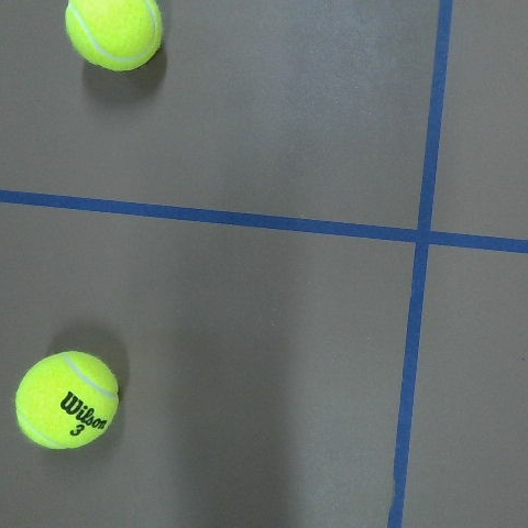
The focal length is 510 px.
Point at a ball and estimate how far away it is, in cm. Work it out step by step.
Pixel: (67, 393)
Edge pixels: (67, 352), (67, 448)
Size in the image = 448 - 352 = 96 px
True size ≈ 6.5 cm
Depth = focal length * true size / size in the image = 510 * 6.5 / 96 = 34.5 cm
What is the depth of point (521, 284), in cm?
38.2
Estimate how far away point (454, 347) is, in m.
0.384
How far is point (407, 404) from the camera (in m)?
0.384
